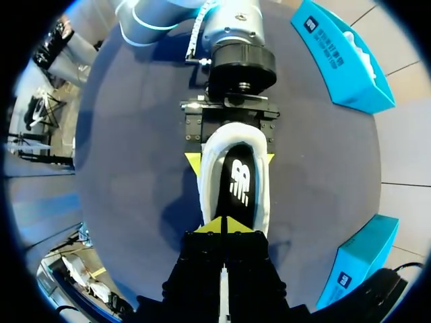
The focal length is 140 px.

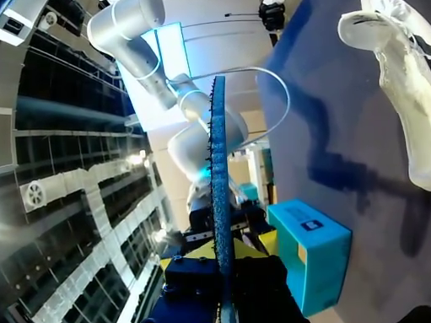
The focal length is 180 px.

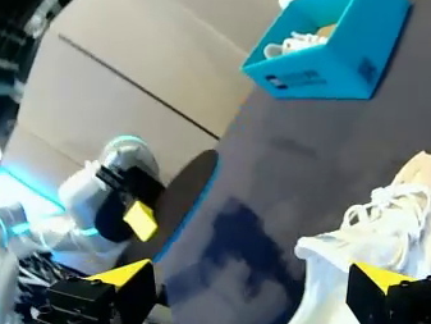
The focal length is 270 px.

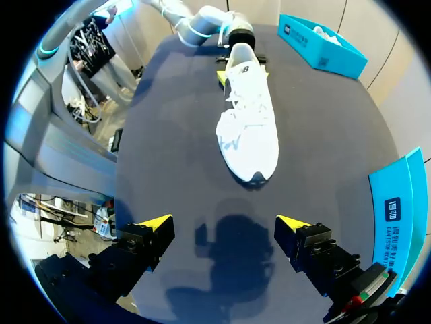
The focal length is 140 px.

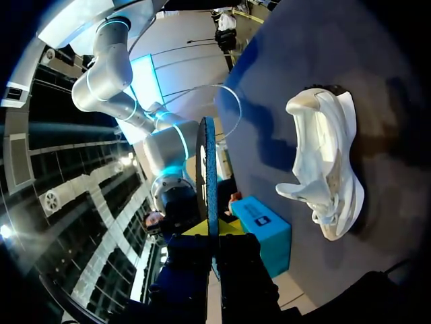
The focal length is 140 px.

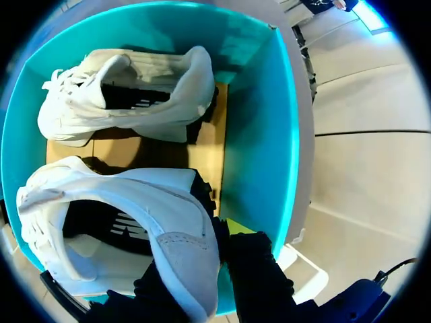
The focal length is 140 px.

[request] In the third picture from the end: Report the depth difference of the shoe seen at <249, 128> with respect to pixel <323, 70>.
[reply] -14.2 cm
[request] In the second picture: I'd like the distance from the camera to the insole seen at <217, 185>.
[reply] 8.6 cm
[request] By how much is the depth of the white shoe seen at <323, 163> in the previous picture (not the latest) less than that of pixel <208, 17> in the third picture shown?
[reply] 148.7 cm
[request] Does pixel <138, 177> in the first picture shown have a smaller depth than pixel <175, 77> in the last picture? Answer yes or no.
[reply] No
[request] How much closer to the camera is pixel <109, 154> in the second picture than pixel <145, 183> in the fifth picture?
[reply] 120.0 cm
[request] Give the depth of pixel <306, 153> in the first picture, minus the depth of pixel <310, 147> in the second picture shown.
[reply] -26.9 cm
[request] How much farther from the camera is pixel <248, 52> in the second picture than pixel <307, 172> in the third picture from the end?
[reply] 170.3 cm
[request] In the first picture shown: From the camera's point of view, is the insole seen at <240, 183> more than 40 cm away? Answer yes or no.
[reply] No
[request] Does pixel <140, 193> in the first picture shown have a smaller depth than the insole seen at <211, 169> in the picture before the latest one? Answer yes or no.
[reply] No
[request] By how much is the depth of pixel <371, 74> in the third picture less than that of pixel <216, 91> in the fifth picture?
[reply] 161.9 cm
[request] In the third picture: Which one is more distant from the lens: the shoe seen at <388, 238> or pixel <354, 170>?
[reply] Pixel <354, 170>
